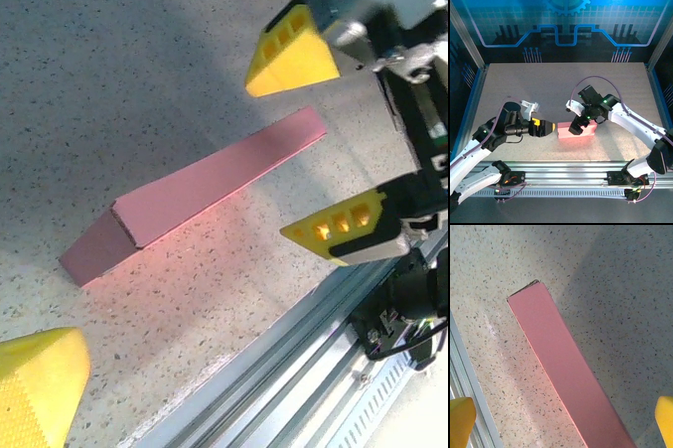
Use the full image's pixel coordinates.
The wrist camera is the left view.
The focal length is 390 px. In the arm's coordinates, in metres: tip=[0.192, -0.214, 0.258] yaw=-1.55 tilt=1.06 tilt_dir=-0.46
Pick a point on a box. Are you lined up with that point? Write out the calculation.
Box: pixel (193, 190)
Going straight down, the gripper lands at: (55, 365)
Gap right in the picture ~ 0.029 m
Gap up in the picture ~ 0.096 m
Picture right, in the arm's axes = (cos(yaw), sin(yaw)) = (cos(-1.55), sin(-1.55)) = (0.021, -1.000)
Picture up, in the arm's axes = (-sin(yaw), cos(yaw)) = (1.000, 0.021)
Move = gap right * picture right + gap up * picture up = 0.029 * (0.021, -1.000) + 0.096 * (1.000, 0.021) = (0.097, -0.027) m
New position = tip + move = (0.192, -0.214) + (0.097, -0.027) = (0.289, -0.241) m
Length of the move = sqrt(0.097**2 + (-0.027)**2) = 0.101 m
Lined up (within 0.02 m)? 0.101 >= 0.02, so no
